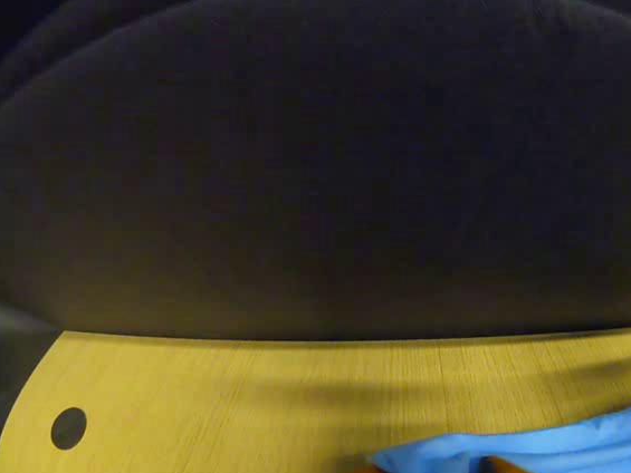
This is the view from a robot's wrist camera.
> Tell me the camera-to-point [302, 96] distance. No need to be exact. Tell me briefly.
Point [302, 96] sits about 139 mm away.
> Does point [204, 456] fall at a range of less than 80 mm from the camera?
nope
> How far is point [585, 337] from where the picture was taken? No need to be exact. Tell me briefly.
Close to 220 mm.
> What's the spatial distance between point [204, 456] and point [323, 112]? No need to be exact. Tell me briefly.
Close to 248 mm.
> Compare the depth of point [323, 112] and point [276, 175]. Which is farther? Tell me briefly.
Point [276, 175] is the farther one.
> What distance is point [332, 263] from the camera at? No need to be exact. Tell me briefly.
Point [332, 263] sits about 207 mm away.
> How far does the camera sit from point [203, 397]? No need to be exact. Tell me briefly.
Point [203, 397] sits about 252 mm away.
